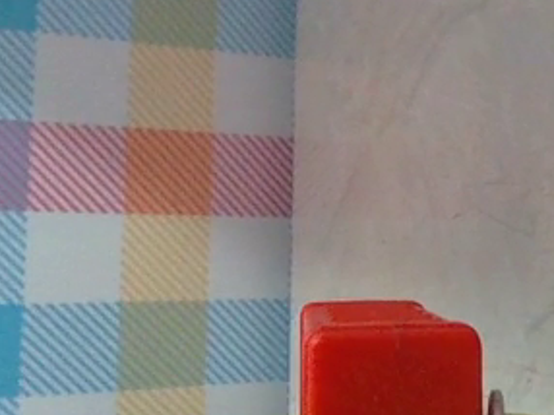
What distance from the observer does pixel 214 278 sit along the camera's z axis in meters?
0.810

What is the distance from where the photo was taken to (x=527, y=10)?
0.382 meters

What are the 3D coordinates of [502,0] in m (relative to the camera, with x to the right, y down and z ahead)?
(0.125, -0.115, 0.406)

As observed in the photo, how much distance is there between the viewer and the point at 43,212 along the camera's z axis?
0.769 m

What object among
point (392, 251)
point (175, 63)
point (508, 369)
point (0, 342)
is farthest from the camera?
point (175, 63)

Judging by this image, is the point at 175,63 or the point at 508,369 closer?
the point at 508,369

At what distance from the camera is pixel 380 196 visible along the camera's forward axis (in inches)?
22.32

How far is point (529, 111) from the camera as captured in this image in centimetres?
37.9

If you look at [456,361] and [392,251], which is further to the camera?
[392,251]

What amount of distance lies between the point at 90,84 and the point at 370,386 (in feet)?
2.422

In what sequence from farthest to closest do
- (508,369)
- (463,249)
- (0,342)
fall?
(0,342)
(463,249)
(508,369)

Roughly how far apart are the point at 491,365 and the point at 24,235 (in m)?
0.503

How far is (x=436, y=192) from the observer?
47.8 centimetres

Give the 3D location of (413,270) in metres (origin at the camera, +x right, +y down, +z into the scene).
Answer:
(0.093, 0.042, 0.508)

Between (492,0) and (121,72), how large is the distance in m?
0.468

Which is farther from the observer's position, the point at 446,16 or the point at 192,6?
the point at 192,6

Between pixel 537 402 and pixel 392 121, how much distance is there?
0.805 ft

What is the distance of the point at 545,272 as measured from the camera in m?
0.364

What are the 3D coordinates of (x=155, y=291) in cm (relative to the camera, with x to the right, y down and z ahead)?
(-11.8, 8.4, 79.4)

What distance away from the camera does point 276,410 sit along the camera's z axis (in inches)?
32.40

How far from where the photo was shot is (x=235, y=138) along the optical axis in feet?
2.693

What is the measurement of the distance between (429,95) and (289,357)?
41.8 centimetres

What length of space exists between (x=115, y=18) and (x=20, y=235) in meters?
0.233
